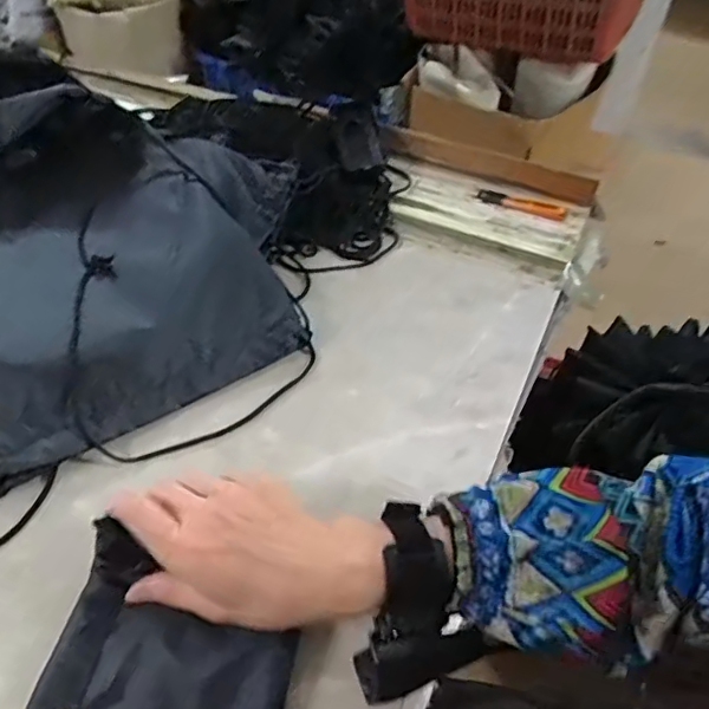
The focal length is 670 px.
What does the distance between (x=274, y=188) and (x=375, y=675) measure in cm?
44.7

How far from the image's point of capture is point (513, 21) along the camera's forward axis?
1.424 m

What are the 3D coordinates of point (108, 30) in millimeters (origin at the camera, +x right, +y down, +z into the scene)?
(-581, -765, 1580)

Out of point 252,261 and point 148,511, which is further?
point 252,261

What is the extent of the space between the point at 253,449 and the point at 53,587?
6.28 inches

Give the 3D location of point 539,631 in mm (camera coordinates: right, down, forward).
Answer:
(100, 150, 362)

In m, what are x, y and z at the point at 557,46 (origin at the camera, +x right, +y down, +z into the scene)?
(0.450, -0.683, 1.487)

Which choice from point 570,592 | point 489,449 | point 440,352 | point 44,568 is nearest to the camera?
point 570,592

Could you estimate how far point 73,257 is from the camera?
23.60 inches

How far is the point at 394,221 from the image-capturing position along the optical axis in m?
0.708

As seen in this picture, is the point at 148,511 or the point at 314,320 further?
the point at 314,320

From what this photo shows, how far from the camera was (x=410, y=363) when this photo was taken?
567 mm

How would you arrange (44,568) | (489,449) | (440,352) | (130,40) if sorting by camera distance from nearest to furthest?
(44,568) → (489,449) → (440,352) → (130,40)

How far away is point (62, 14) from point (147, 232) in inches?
50.17

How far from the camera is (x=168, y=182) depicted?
2.079 ft

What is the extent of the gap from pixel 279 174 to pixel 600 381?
49.0 centimetres

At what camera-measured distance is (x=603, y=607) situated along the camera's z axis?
0.351 meters

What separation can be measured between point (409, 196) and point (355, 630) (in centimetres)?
47.5

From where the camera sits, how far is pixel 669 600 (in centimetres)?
35.7

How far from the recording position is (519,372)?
1.877 feet

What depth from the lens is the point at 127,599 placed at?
1.311 feet

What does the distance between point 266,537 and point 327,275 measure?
1.075ft

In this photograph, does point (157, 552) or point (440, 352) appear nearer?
point (157, 552)
